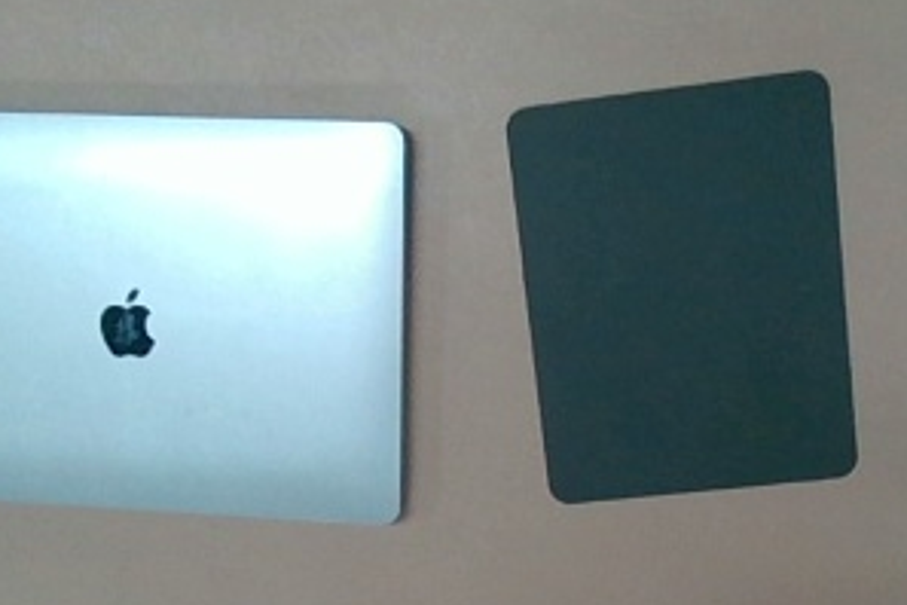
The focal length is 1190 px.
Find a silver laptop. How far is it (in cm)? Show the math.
Location: (129, 313)
Edge pixels: (121, 506), (131, 118)
Span in the image = √((131 − 121)² + (506 − 118)²) = 388 px
Physical span ≈ 21.0 cm
Distance = focal length × physical span ÷ span in the image = 1190 × 21.0 ÷ 388 = 64.4 cm
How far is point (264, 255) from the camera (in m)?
0.624
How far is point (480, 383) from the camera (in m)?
0.635
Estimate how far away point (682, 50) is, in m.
0.595
